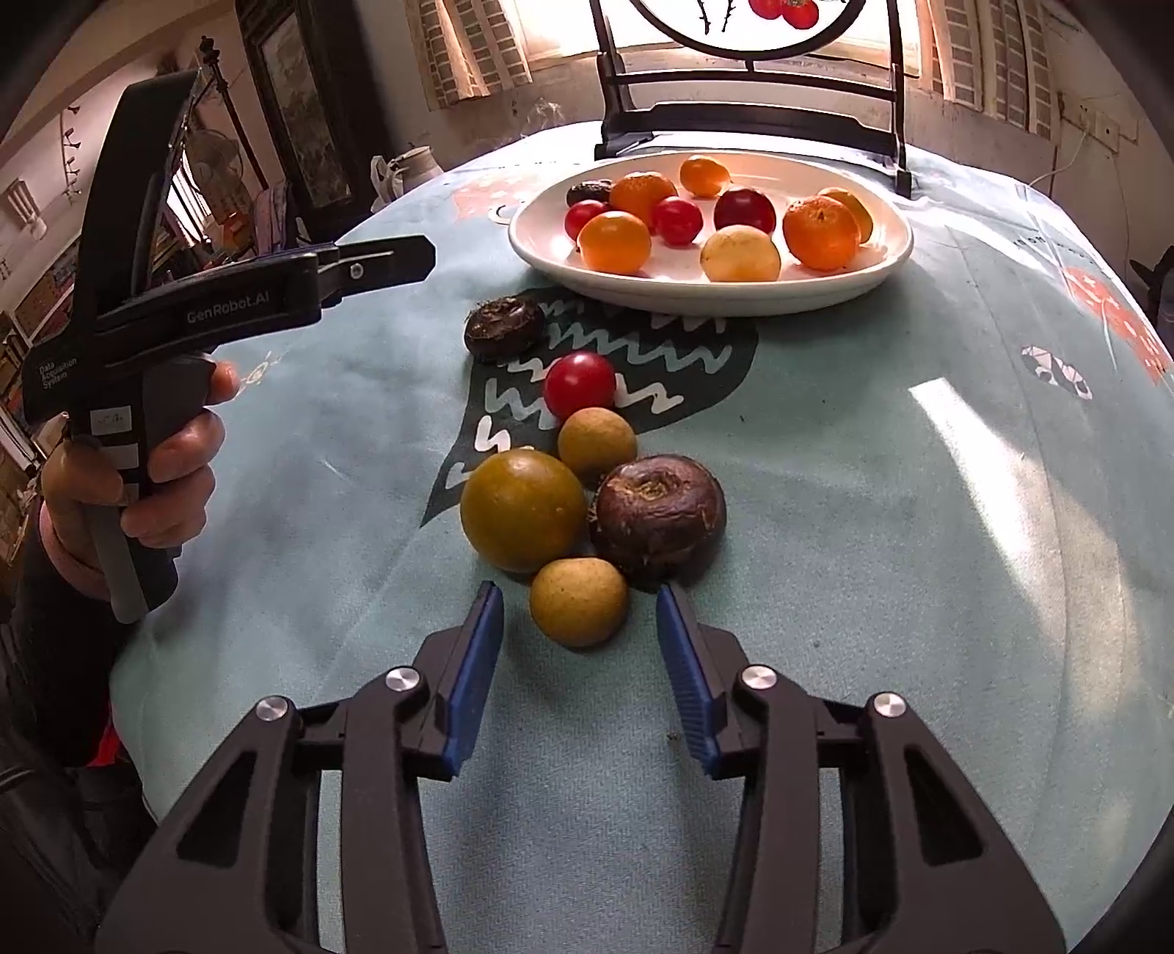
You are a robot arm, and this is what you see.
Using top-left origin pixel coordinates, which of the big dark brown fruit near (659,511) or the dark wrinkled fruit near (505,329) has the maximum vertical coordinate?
the big dark brown fruit
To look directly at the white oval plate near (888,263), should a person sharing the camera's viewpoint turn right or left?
right
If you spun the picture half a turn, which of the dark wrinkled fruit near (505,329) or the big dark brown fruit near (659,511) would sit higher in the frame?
the big dark brown fruit
